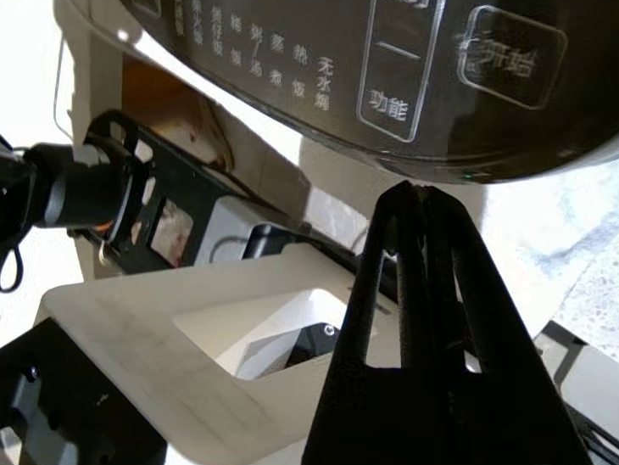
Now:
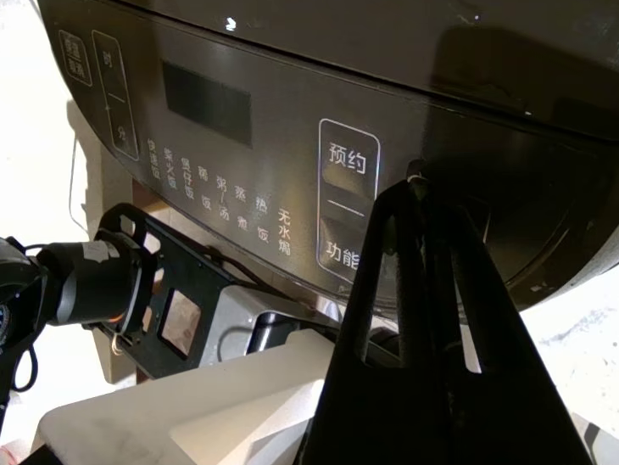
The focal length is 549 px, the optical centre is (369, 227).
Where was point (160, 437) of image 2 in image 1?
[164, 323]
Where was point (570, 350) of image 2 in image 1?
[570, 267]
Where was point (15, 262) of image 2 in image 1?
[3, 157]
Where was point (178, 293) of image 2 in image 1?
[170, 202]
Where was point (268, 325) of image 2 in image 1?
[263, 236]
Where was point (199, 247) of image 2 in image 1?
[194, 158]
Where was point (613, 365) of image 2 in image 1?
[612, 284]
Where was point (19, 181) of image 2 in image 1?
[0, 85]
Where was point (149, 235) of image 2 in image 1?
[141, 143]
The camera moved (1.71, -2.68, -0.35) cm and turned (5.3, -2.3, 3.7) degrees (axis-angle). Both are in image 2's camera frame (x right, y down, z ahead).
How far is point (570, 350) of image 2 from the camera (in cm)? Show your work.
Match in image 1: (570, 267)
Lens distortion: small
Corrected for the turn = (570, 267) rotated by (-5.3, 2.3, -3.7) degrees = (601, 305)
Disparity in y = 305 - 350 = -45 px
Pixels from centre = 305 - 227 = 78 px
Depth = (focal length * move down - pixels from centre * move ahead) / disparity = (549 * (-2.68) - 78 * (-0.35)) / (-45) = (-1471.32 - (-27.3)) / (-45) = -1444.02 / (-45) = 32.1 cm
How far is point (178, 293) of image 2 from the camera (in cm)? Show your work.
Match in image 1: (170, 202)
Lens distortion: small
Corrected for the turn = (170, 202) rotated by (-5.3, 2.3, -3.7) degrees = (195, 265)
Disparity in y = 265 - 293 = -28 px
Pixels from centre = 265 - 227 = 38 px
Depth = (focal length * move down - pixels from centre * move ahead) / disparity = (549 * (-2.68) - 38 * (-0.35)) / (-28) = (-1471.32 - (-13.3)) / (-28) = -1458.02 / (-28) = 52.1 cm
